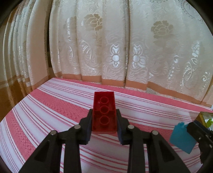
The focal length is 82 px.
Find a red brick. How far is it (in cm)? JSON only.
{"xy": [104, 113], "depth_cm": 10.4}
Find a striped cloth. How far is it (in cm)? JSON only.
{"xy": [53, 106], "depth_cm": 21.5}
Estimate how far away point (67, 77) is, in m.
0.381
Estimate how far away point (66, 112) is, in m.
0.203
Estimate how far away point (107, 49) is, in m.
0.252
